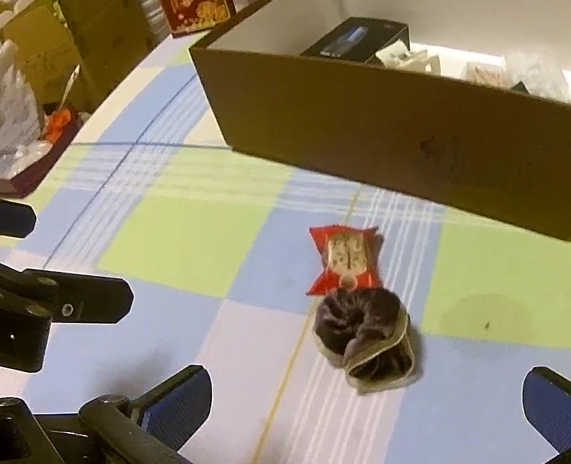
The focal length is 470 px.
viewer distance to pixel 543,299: 285 mm.
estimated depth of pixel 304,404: 284 mm.
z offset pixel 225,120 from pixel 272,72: 90 mm.
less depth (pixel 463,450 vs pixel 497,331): Pixel 463,450.
